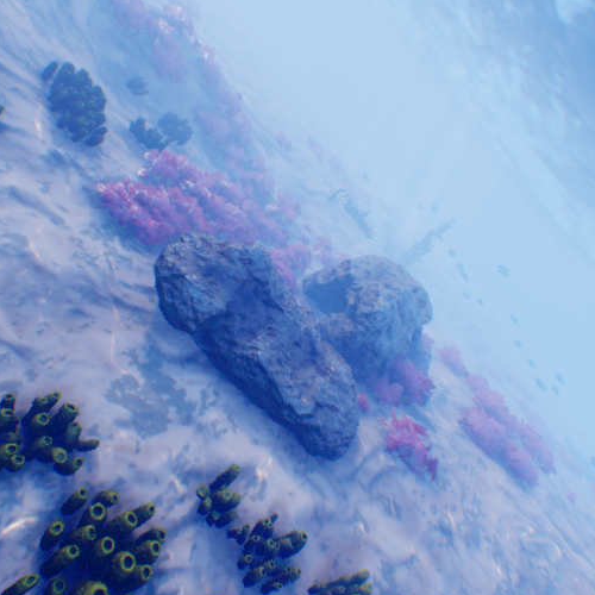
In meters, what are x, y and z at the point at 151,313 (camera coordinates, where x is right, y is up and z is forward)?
(-2.74, -0.29, 7.03)

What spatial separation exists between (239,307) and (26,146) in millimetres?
4976

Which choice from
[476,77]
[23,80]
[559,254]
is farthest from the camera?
[559,254]

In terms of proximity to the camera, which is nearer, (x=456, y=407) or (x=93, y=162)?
(x=93, y=162)

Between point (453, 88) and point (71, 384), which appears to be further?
point (453, 88)

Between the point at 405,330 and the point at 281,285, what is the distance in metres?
4.80

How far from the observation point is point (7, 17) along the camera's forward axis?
793 cm

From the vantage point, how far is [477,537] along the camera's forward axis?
28.1 ft

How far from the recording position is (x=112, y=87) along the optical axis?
36.8ft

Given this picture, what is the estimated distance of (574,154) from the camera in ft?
86.1

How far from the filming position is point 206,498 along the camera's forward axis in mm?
5013

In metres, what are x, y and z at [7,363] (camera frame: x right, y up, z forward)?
(-3.70, -0.84, 4.74)

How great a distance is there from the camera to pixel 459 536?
8159 mm

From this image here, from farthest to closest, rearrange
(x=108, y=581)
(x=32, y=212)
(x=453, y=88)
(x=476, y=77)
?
(x=453, y=88)
(x=476, y=77)
(x=32, y=212)
(x=108, y=581)

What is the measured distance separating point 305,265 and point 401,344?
5.87 meters

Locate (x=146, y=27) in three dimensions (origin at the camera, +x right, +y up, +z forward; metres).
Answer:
(-5.28, 9.45, 12.75)

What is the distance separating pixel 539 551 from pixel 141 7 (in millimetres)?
18913

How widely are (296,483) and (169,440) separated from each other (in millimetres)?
2324

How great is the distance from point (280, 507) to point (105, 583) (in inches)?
112

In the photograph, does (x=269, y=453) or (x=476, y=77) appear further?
(x=476, y=77)

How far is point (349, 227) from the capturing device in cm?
2344

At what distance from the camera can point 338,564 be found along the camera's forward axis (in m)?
6.11

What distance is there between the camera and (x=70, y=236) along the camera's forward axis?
260 inches
